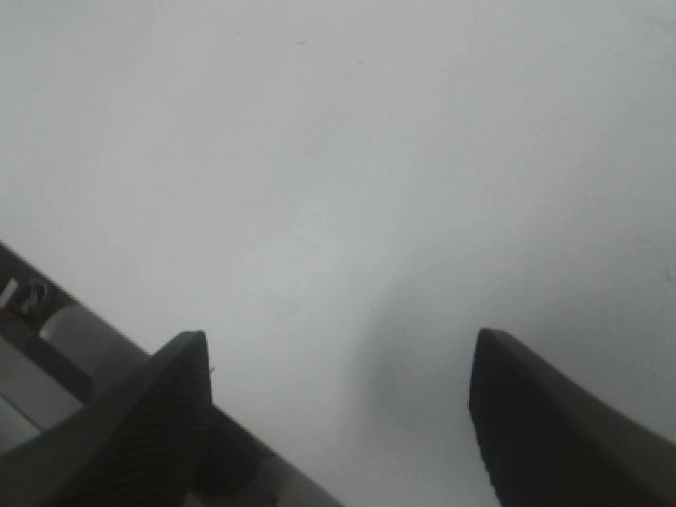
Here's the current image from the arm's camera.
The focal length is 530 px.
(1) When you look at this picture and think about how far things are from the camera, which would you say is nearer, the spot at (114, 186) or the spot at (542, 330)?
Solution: The spot at (542, 330).
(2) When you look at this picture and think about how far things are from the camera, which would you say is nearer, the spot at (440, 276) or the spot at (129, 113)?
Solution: The spot at (440, 276).
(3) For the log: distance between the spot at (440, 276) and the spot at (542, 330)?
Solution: 0.041 meters.
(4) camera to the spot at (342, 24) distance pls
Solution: 0.227 meters.
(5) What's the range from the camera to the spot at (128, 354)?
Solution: 0.229 meters.
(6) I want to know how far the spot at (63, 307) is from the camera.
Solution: 0.237 meters.
